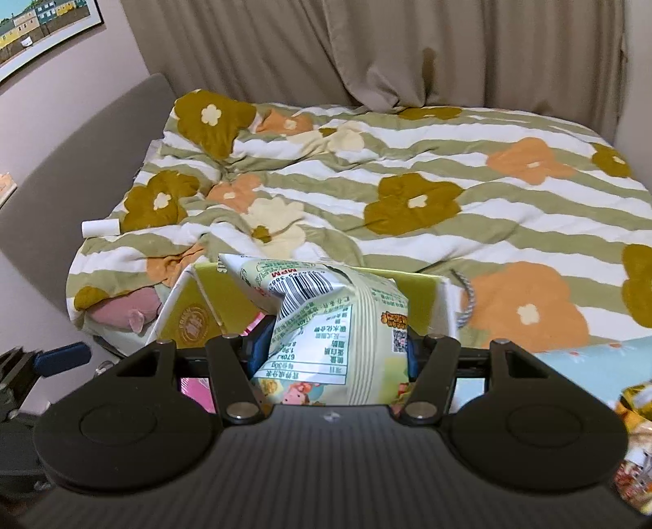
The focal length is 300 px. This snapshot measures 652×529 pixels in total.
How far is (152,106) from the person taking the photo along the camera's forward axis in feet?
3.583

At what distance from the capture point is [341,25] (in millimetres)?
841

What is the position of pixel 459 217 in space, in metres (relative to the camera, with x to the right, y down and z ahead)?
(0.288, -0.080, 0.633)

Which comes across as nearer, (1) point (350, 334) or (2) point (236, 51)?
(1) point (350, 334)

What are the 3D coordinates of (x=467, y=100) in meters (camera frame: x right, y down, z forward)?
(0.555, -0.619, 1.028)

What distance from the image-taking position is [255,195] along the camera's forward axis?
0.851 meters

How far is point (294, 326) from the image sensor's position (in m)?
0.110

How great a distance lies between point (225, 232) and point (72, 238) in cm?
65.7

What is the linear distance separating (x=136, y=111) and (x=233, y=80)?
1.544 feet

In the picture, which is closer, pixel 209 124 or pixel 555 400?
pixel 555 400

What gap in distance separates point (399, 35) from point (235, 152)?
728 mm

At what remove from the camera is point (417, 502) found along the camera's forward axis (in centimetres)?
3.4

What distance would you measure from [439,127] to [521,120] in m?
0.346

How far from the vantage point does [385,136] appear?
36.12 inches

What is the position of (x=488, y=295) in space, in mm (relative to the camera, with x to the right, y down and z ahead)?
(303, 80, 524)

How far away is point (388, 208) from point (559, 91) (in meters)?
0.964

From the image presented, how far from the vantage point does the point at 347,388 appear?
0.092m

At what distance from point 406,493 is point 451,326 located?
0.178m

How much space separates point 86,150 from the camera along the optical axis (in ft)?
2.634

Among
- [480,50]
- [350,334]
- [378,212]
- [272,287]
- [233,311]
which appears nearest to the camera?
[350,334]

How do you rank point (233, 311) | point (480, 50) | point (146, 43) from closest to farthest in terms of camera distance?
point (233, 311), point (480, 50), point (146, 43)

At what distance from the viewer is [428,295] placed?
0.242 meters

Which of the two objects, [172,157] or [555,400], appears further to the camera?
[172,157]
